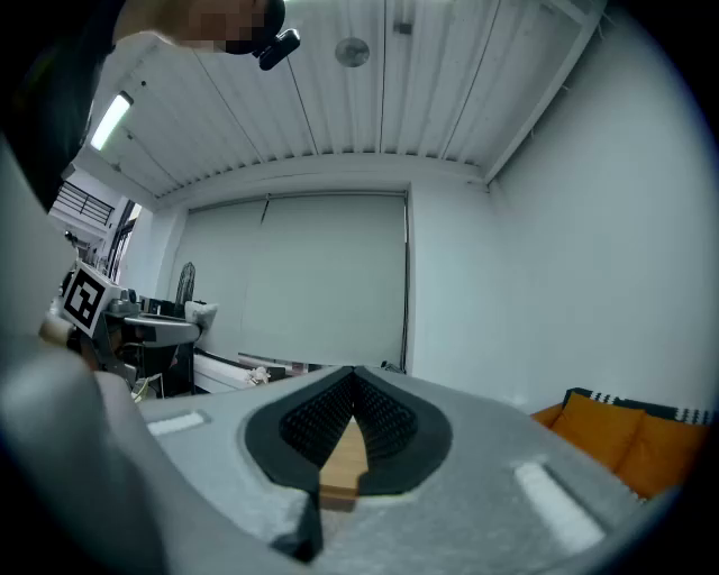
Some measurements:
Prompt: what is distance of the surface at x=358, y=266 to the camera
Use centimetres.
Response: I'd say 165.7 centimetres.

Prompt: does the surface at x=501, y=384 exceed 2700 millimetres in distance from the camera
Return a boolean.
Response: False

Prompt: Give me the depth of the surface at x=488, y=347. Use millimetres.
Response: Depth: 1237 millimetres.

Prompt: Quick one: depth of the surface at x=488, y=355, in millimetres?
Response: It's about 1224 millimetres away.

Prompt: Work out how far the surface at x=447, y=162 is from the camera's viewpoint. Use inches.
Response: The depth is 58.7 inches.

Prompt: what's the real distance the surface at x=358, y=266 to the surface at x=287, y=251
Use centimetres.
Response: The distance is about 79.6 centimetres.

